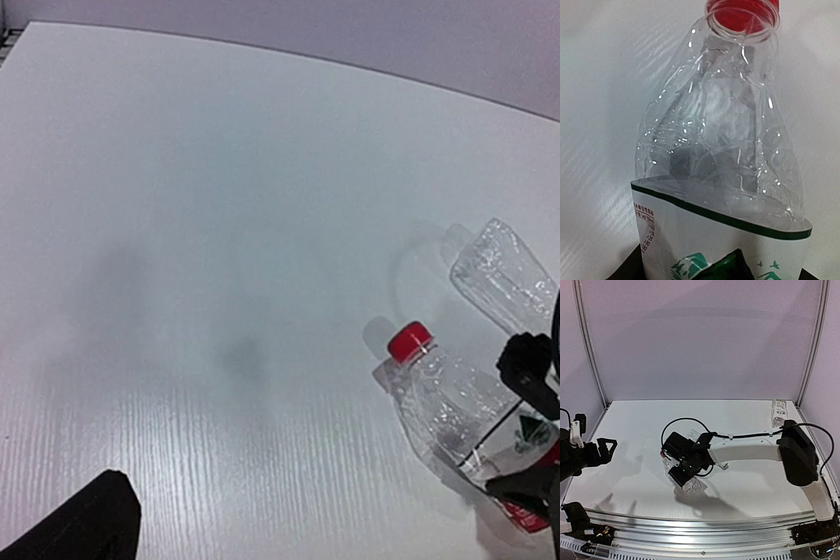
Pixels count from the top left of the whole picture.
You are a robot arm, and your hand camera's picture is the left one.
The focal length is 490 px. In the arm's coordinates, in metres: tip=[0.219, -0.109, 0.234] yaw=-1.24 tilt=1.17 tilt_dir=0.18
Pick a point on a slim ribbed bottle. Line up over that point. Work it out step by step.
Slim ribbed bottle: pixel (522, 287)
Going straight down, the gripper lands at: (201, 544)
Gap right in the image ~ 0.265 m
Gap up in the image ~ 0.230 m
Image right, in the arm's axes = (cos(yaw), sin(yaw)) = (cos(-1.24), sin(-1.24)) = (0.325, -0.946)
Image up, in the arm's axes = (-sin(yaw), cos(yaw)) = (0.946, 0.325)
Move = gap right * image right + gap up * image up = 0.265 * (0.325, -0.946) + 0.230 * (0.946, 0.325) = (0.304, -0.176) m
Target = tip + move = (0.219, -0.109) + (0.304, -0.176) = (0.523, -0.285) m
Distance to move = sqrt(0.304**2 + (-0.176)**2) = 0.351 m
Lined up to begin with (within 0.02 m)? 0.351 >= 0.02, so no
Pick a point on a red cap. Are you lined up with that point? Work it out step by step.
Red cap: pixel (409, 340)
Going straight down, the gripper lands at: (201, 544)
Gap right in the image ~ 0.134 m
Gap up in the image ~ 0.156 m
Image right, in the arm's axes = (cos(yaw), sin(yaw)) = (cos(-1.24), sin(-1.24)) = (0.325, -0.946)
Image up, in the arm's axes = (-sin(yaw), cos(yaw)) = (0.946, 0.325)
Move = gap right * image right + gap up * image up = 0.134 * (0.325, -0.946) + 0.156 * (0.946, 0.325) = (0.191, -0.076) m
Target = tip + move = (0.219, -0.109) + (0.191, -0.076) = (0.410, -0.185) m
Distance to move = sqrt(0.191**2 + (-0.076)**2) = 0.206 m
Lined up (within 0.02 m)? 0.206 >= 0.02, so no
